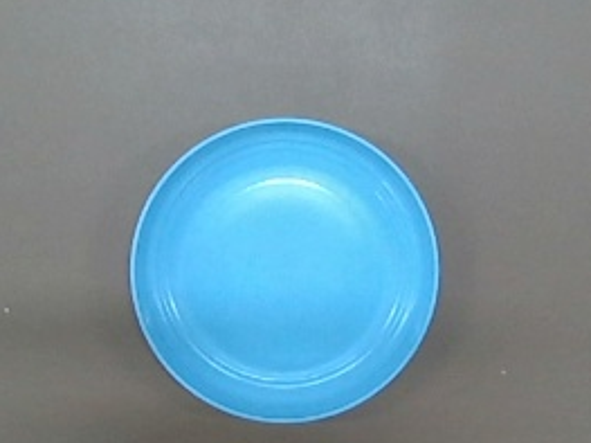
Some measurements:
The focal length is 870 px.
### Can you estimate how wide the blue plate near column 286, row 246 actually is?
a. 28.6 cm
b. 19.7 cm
b

